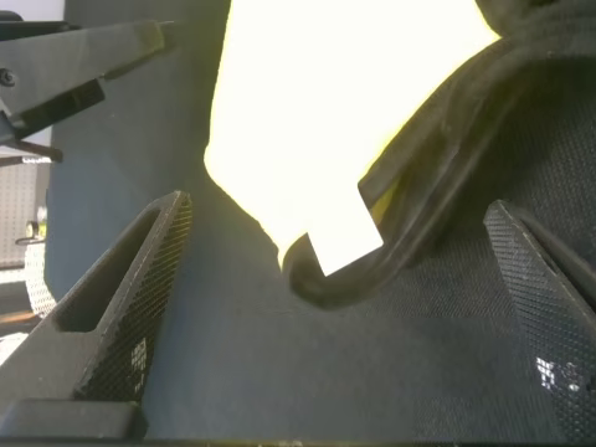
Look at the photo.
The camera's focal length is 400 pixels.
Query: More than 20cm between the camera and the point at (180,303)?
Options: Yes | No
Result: Yes
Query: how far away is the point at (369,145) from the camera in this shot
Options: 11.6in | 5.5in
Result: 5.5in
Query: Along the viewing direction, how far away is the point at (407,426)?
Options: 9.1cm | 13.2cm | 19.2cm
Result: 19.2cm
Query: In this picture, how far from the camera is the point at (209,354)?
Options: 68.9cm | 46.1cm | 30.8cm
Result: 30.8cm
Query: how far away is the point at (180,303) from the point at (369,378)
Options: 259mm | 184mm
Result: 184mm
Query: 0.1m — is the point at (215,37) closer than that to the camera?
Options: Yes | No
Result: No
